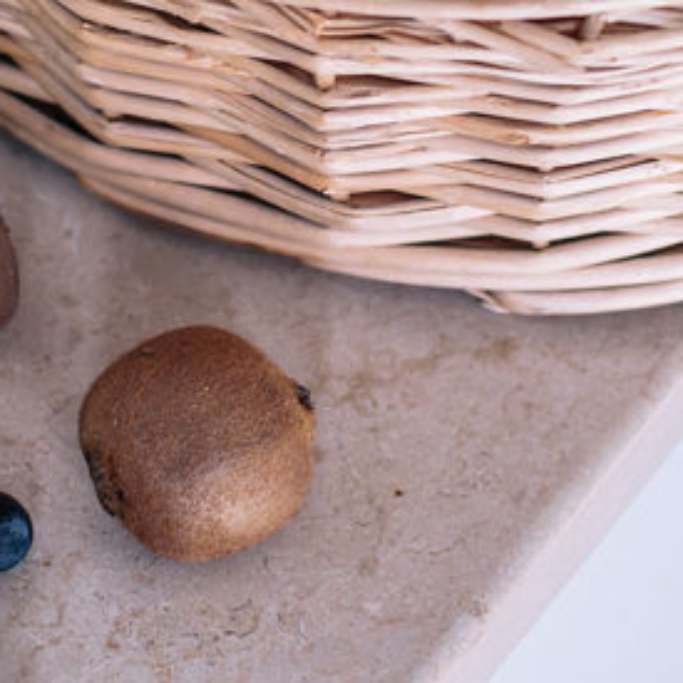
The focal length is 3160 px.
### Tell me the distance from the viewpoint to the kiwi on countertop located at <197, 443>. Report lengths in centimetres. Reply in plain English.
The kiwi on countertop located at <197, 443> lies at roughly 64.1 cm from the camera.

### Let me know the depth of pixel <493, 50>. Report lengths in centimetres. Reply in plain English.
The depth of pixel <493, 50> is 61.8 cm.

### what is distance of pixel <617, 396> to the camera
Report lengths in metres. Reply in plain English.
The z-distance from the camera to pixel <617, 396> is 0.689 m.

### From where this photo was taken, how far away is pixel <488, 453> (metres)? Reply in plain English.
Pixel <488, 453> is at a depth of 0.680 m.

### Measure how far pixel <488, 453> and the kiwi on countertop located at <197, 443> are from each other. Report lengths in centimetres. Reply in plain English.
From pixel <488, 453> to the kiwi on countertop located at <197, 443> it is 7.5 cm.

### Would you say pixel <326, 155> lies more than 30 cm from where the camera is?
yep

